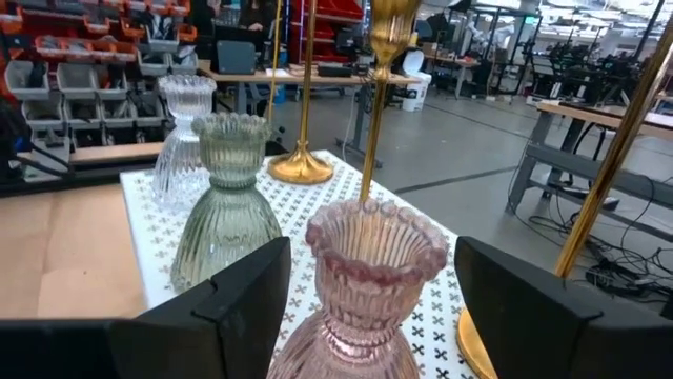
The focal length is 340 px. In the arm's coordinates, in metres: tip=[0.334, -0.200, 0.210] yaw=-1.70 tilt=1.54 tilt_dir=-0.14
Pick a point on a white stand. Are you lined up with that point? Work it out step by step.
White stand: pixel (137, 195)
Spot straight below the gripper: (369, 263)
Gap right in the picture ≈ -0.165 m
Gap up in the picture ≈ 0.154 m
Picture right, in the arm's axes = (cos(yaw), sin(yaw)) = (cos(-1.70), sin(-1.70)) = (-0.129, -0.992)
Picture up, in the arm's axes = (-sin(yaw), cos(yaw)) = (0.992, -0.129)
Move = gap right * picture right + gap up * picture up = -0.165 * (-0.129, -0.992) + 0.154 * (0.992, -0.129) = (0.174, 0.144) m
Target = tip + move = (0.334, -0.200) + (0.174, 0.144) = (0.508, -0.056) m
Length of the move = sqrt(0.174^2 + 0.144^2) = 0.226 m
Lined up (within 0.02 m)? 0.226 >= 0.02, so no
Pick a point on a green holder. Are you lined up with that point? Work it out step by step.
Green holder: pixel (223, 200)
Spot straight below the gripper: (369, 263)
Gap right in the picture ≈ -0.069 m
Gap up in the picture ≈ 0.068 m
Picture right, in the arm's axes = (cos(yaw), sin(yaw)) = (cos(-1.70), sin(-1.70)) = (-0.129, -0.992)
Picture up, in the arm's axes = (-sin(yaw), cos(yaw)) = (0.992, -0.129)
Move = gap right * picture right + gap up * picture up = -0.069 * (-0.129, -0.992) + 0.068 * (0.992, -0.129) = (0.076, 0.060) m
Target = tip + move = (0.334, -0.200) + (0.076, 0.060) = (0.410, -0.140) m
Length of the move = sqrt(0.076^2 + 0.060^2) = 0.097 m
Lined up (within 0.02 m)? 0.097 >= 0.02, so no
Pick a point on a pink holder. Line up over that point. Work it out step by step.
Pink holder: pixel (373, 290)
Spot straight below the gripper: (369, 263)
Gap right in the picture ≈ -0.001 m
Gap up in the picture ≈ -0.020 m
Picture right, in the arm's axes = (cos(yaw), sin(yaw)) = (cos(-1.70), sin(-1.70)) = (-0.129, -0.992)
Picture up, in the arm's axes = (-sin(yaw), cos(yaw)) = (0.992, -0.129)
Move = gap right * picture right + gap up * picture up = -0.001 * (-0.129, -0.992) + (-0.020) * (0.992, -0.129) = (-0.020, 0.004) m
Target = tip + move = (0.334, -0.200) + (-0.020, 0.004) = (0.314, -0.196) m
Length of the move = sqrt((-0.020)^2 + 0.004^2) = 0.02040 m
Already lined up (within 0.02 m)? 0.02040 >= 0.02, so no
